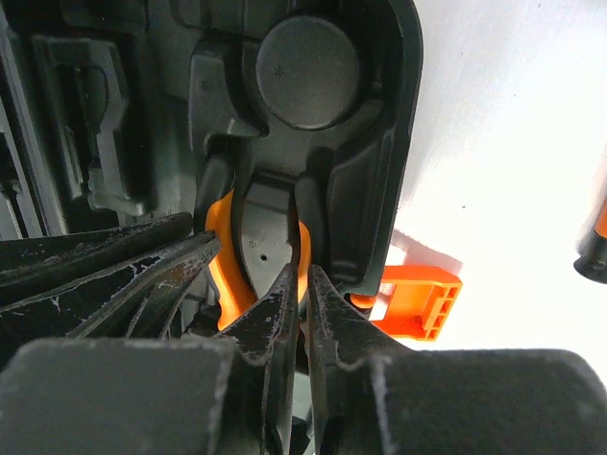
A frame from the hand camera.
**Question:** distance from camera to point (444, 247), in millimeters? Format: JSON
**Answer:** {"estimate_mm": 155}

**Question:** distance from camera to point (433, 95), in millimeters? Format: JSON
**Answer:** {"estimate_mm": 127}

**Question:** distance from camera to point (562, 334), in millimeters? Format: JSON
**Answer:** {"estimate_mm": 159}

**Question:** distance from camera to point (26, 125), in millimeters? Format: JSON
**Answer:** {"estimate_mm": 153}

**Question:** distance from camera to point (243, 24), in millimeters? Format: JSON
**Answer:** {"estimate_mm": 133}

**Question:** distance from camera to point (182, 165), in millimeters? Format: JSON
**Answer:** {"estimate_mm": 171}

